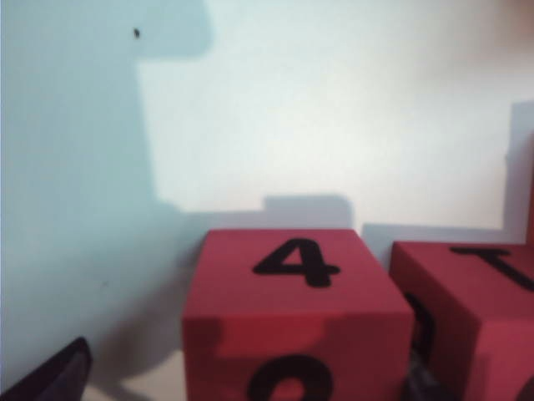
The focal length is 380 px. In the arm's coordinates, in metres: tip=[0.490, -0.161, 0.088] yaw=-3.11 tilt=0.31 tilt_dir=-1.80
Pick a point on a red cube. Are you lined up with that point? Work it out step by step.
Red cube: at (295, 315)
Going straight down, the gripper lands at: (237, 353)
Error right in the picture: about 0.013 m
Error up in the picture: about 0.017 m
Picture right, in the arm's axes = (cos(yaw), sin(yaw)) = (cos(-3.11), sin(-3.11)) = (-1.000, -0.032)
Picture up, in the arm's axes = (-sin(yaw), cos(yaw)) = (0.032, -1.000)
Move = error right * picture right + error up * picture up = 0.013 * (-1.000, -0.032) + 0.017 * (0.032, -1.000) = (-0.012, -0.017) m
New position = tip + move = (0.490, -0.161) + (-0.012, -0.017) = (0.478, -0.178) m
Distance to move = sqrt((-0.012)^2 + (-0.017)^2) = 0.021 m
Lined up (within 0.02 m)? 0.021 >= 0.02, so no
